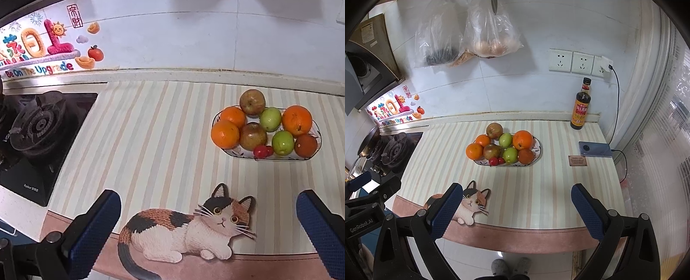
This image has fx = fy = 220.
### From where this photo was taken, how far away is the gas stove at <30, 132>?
0.60 m

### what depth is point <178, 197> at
0.45 m

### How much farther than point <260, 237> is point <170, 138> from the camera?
0.17 m

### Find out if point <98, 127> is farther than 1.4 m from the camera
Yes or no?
no

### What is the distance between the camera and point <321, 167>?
0.42 m

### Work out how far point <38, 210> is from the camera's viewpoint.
0.47 m

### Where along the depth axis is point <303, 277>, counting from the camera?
0.30 m

